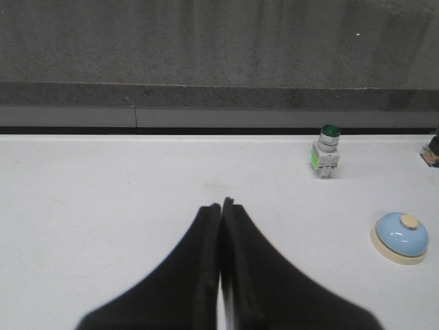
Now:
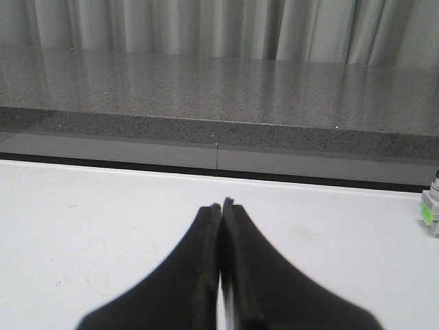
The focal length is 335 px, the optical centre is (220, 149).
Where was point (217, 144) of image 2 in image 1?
[133, 106]
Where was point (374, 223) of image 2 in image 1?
[275, 170]
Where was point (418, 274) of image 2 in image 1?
[303, 213]
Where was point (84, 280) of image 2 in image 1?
[18, 263]
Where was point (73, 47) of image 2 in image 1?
out of view
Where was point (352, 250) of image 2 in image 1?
[255, 198]
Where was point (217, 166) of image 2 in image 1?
[136, 125]
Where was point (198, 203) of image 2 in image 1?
[120, 168]
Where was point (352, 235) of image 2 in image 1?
[256, 184]
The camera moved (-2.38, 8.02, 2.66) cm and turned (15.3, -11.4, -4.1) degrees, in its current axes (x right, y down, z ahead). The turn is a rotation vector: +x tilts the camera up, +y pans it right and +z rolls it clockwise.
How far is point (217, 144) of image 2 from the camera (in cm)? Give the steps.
Match in image 1: (133, 106)
Lens distortion: small
Without the rotation = (133, 106) rotated by (-15.3, 11.4, 4.1) degrees = (202, 193)
Parallax in y = 193 - 144 = 49 px
Pixels from centre = 193 - 149 = 44 px
Depth = (focal length * move down - pixels from centre * move ahead) / parallax = (335 * 8.02 - 44 * 2.66) / 49 = (2686.7 - 117.04) / 49 = 2569.66 / 49 = 52.4 cm
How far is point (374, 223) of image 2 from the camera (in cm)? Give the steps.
Match in image 1: (275, 170)
Lens distortion: small
Without the rotation = (275, 170) rotated by (-15.3, 11.4, 4.1) degrees = (347, 275)
Parallax in y = 275 - 223 = 52 px
Pixels from centre = 275 - 149 = 126 px
Depth = (focal length * move down - pixels from centre * move ahead) / parallax = (335 * 8.02 - 126 * 2.66) / 52 = (2686.7 - 335.16) / 52 = 2351.54 / 52 = 45.2 cm
